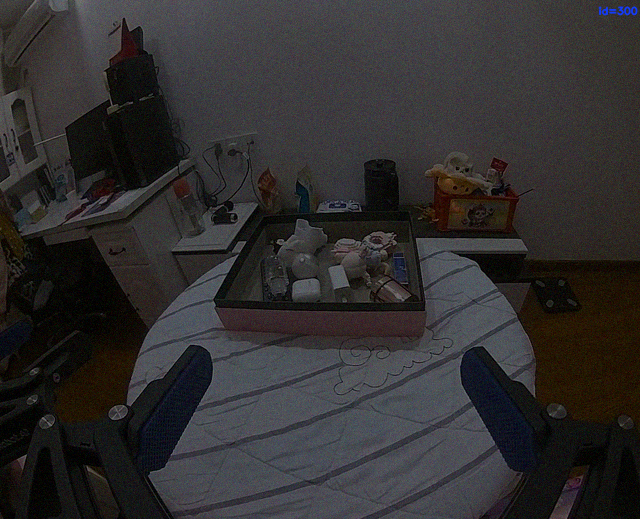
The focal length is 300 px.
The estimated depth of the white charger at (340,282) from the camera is 40.8 cm.
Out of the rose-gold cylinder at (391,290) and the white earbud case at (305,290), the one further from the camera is the white earbud case.
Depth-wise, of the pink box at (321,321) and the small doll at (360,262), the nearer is the pink box.
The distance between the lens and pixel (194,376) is 9.4 cm.
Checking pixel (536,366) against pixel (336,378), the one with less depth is pixel (336,378).
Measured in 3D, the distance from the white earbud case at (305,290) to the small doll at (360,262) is 9.0 cm.
